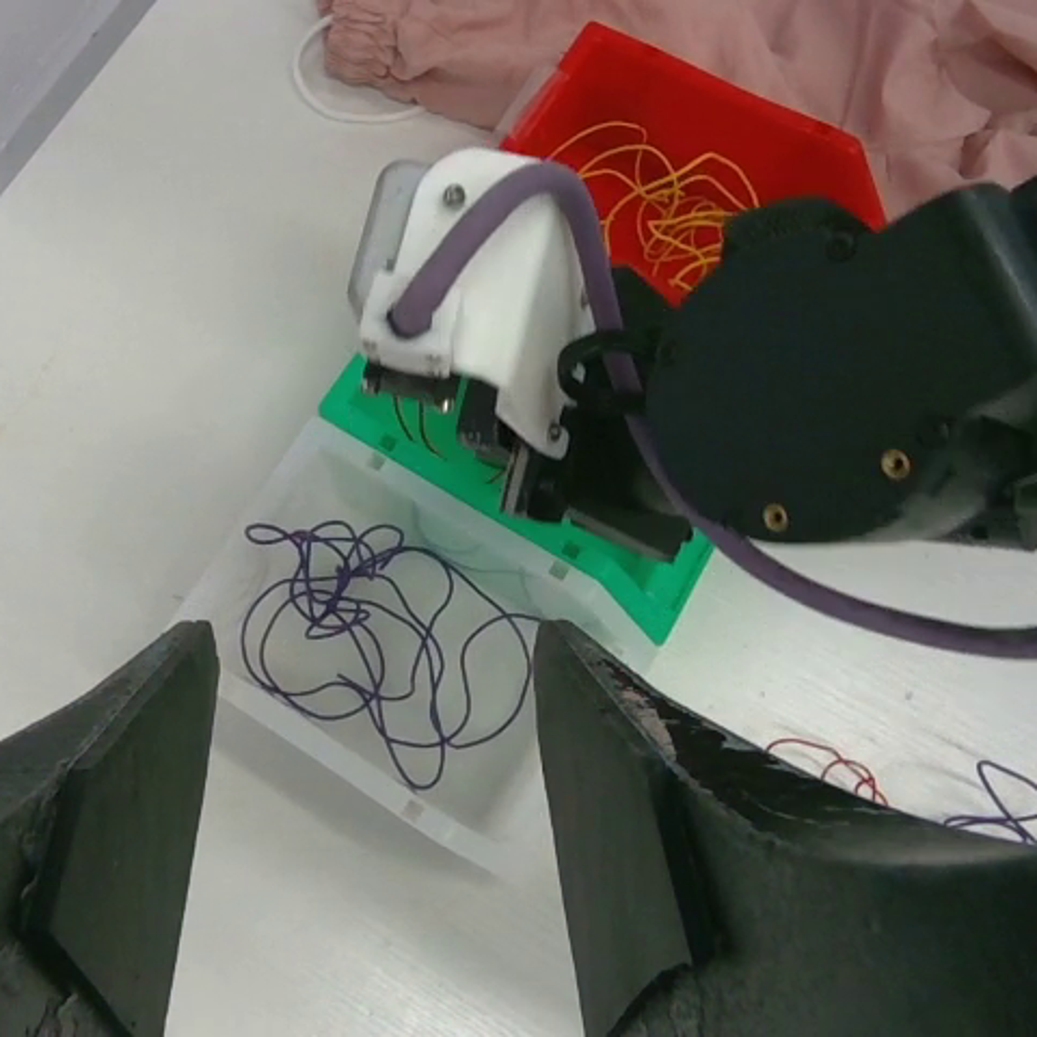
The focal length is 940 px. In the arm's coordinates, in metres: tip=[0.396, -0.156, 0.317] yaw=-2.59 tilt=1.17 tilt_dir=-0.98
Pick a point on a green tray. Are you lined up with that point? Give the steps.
Green tray: at (647, 584)
Spot straight below the gripper: (440, 741)
Gap right in the image: about 0.094 m
Gap up in the image: about 0.063 m
Image right, in the arm's axes = (cos(yaw), sin(yaw)) = (cos(-2.59), sin(-2.59)) = (-0.852, -0.524)
Image up, in the arm's axes = (-sin(yaw), cos(yaw)) = (0.524, -0.852)
Move = gap right * image right + gap up * image up = 0.094 * (-0.852, -0.524) + 0.063 * (0.524, -0.852) = (-0.047, -0.103) m
New position = tip + move = (0.396, -0.156) + (-0.047, -0.103) = (0.349, -0.259) m
Length of the move = sqrt((-0.047)^2 + (-0.103)^2) = 0.113 m
Lined up (within 0.02 m)? 0.113 >= 0.02, so no
